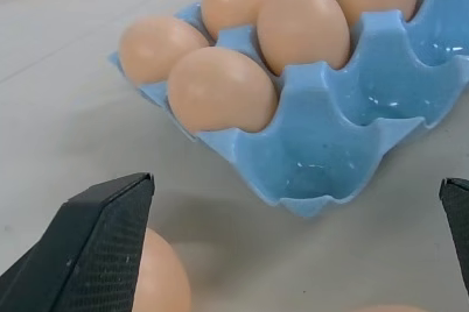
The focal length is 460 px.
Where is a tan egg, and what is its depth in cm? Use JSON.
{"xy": [153, 43], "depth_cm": 19.6}
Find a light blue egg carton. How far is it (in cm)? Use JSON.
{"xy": [340, 119], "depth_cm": 17.0}
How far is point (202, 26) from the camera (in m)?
0.223
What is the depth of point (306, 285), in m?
0.150
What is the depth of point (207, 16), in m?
0.215
